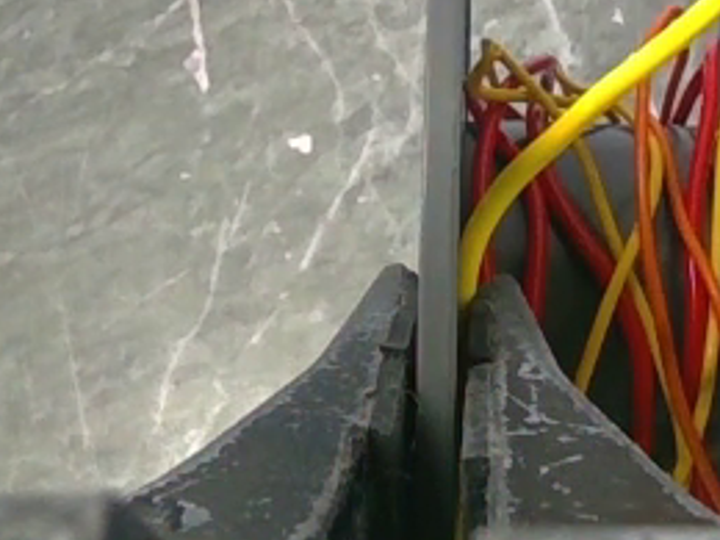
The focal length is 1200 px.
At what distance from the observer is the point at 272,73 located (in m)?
0.65

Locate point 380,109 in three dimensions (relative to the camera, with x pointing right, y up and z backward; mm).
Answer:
(12, 86, -633)

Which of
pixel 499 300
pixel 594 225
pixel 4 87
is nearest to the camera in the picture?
pixel 499 300

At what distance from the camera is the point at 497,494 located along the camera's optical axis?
81 mm

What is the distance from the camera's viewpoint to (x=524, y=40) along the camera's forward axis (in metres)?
0.63

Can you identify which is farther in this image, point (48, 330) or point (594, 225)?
point (48, 330)

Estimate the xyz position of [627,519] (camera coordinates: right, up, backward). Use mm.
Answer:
(17, -16, -77)

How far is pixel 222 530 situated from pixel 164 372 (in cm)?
54.3

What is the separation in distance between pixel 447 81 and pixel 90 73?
1.895 ft

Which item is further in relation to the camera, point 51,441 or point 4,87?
point 4,87

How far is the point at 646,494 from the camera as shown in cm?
8.1

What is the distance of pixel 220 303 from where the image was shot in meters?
0.62

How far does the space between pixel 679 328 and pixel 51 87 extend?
1.812 feet

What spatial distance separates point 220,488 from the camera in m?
0.08

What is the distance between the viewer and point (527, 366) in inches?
4.25

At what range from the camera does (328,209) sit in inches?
24.45

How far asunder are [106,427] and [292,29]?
23.0 centimetres

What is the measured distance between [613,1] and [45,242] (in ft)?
1.07

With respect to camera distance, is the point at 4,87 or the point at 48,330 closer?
the point at 48,330

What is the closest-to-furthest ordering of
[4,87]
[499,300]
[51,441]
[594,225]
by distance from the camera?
1. [499,300]
2. [594,225]
3. [51,441]
4. [4,87]

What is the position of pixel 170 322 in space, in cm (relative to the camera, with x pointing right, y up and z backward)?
(-9.2, -2.5, -61.8)

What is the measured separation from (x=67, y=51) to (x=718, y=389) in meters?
0.57

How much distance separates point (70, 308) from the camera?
0.63 meters
